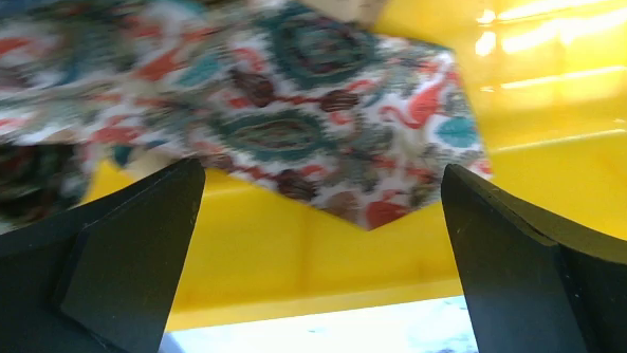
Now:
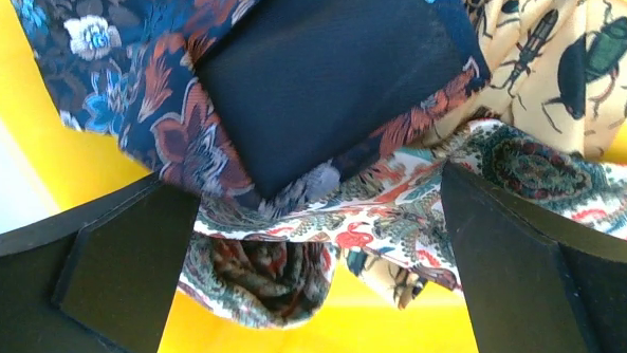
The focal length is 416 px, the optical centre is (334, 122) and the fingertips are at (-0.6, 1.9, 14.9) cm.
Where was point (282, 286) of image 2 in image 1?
[27, 187]
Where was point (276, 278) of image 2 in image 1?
[14, 178]
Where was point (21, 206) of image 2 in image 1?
out of view
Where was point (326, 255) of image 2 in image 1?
[81, 148]
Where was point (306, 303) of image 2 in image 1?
[61, 203]
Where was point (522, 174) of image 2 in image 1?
[313, 51]
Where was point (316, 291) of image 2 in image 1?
[71, 187]
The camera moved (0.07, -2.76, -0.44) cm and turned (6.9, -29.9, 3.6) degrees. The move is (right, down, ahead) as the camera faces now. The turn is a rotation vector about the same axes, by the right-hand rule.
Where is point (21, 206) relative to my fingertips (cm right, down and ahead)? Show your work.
Match in image 1: out of view, so can't triangulate
Depth: about 19.6 cm
Right of the camera: about -15.0 cm
Down from the camera: about 4.0 cm
Offset = (right, down, depth) - fingertips = (-15.0, 4.0, 19.6) - (-0.6, 1.9, 14.9) = (-14.4, 2.1, 4.7) cm
Between the fingers? no
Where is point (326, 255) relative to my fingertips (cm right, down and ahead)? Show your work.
Match in image 1: (81, 148)
Lens distortion: small
Without the rotation = (81, 148) rotated by (-6.9, 29.9, -3.6) degrees = (325, 200)
Parallax in y = 200 - 255 = -55 px
Pixels from centre = 200 - 122 = 78 px
Depth = (focal length * move down - pixels from centre * move ahead) / parallax = (416 * (-2.76) - 78 * (-0.44)) / (-55) = (-1148.16 - (-34.32)) / (-55) = -1113.84 / (-55) = 20.3 cm
Right of the camera = (x - centre x) * depth / focal length = (326 - 334) * 20.3 / 416 = -0.4 cm
Down from the camera = (y - centre y) * depth / focal length = (255 - 122) * 20.3 / 416 = 6.5 cm
Offset = (right, down, depth) - fingertips = (-0.4, 6.5, 20.3) - (-0.6, 1.9, 14.9) = (0.2, 4.6, 5.4) cm
Between the fingers? no
